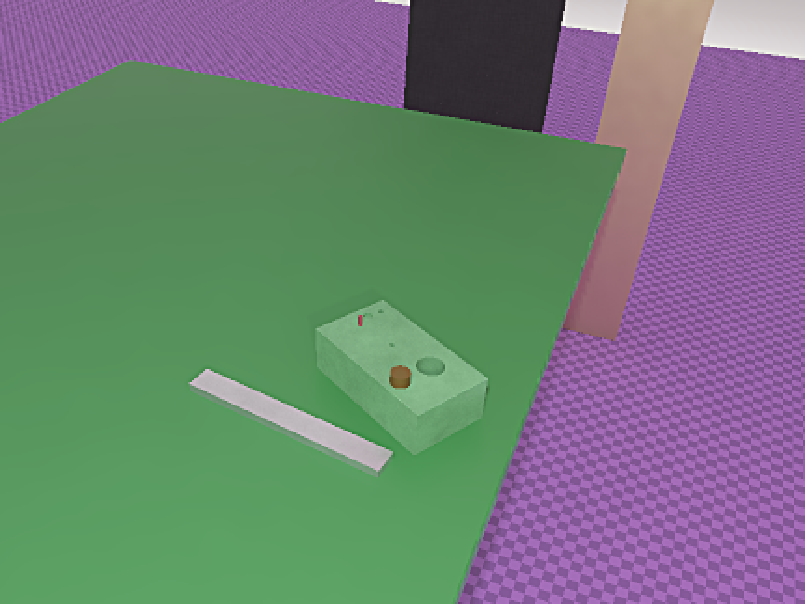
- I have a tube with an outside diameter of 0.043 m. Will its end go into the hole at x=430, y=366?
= no
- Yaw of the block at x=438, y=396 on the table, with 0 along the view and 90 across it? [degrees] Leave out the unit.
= 42
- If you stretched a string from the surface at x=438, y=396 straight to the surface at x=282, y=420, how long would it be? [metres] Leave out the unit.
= 0.163
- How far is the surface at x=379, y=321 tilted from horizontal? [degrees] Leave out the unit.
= 2
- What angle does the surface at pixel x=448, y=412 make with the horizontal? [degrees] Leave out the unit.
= 89
